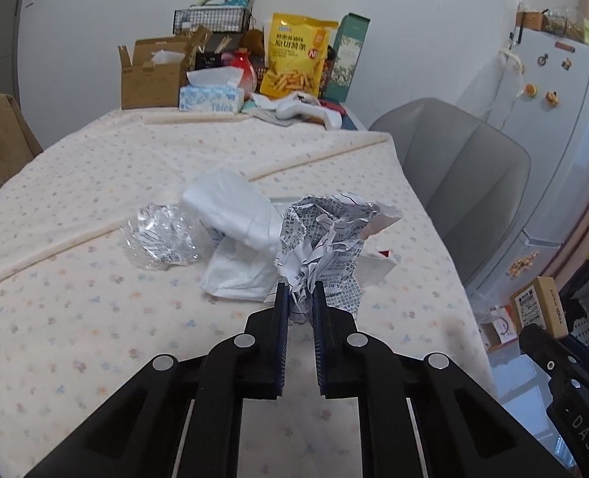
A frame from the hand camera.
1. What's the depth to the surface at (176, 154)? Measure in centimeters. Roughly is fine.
36
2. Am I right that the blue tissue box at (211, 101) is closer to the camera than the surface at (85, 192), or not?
No.
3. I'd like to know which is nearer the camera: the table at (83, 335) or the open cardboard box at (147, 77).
table
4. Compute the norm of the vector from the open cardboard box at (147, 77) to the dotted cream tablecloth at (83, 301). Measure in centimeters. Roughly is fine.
55
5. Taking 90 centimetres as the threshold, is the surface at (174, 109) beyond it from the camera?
No.
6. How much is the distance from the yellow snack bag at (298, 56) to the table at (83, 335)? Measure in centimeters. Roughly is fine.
83
